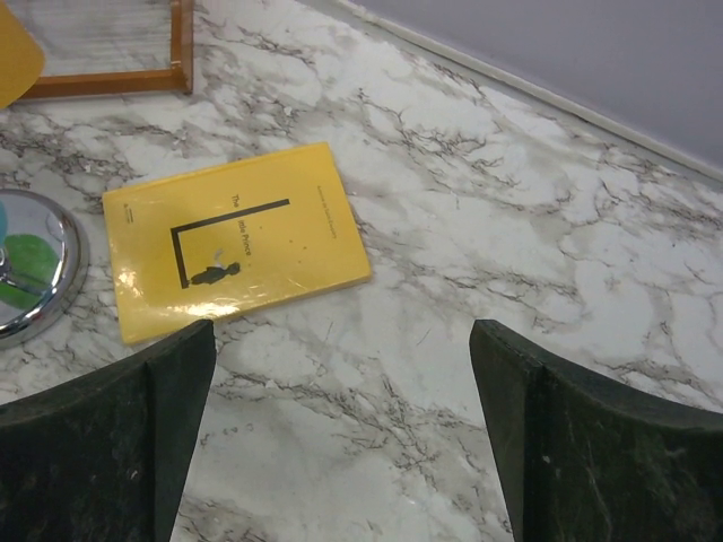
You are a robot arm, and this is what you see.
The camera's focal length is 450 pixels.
<question>Quick question, how long is the yellow booklet seen at (229, 239)?</question>
<answer>21.4 centimetres</answer>
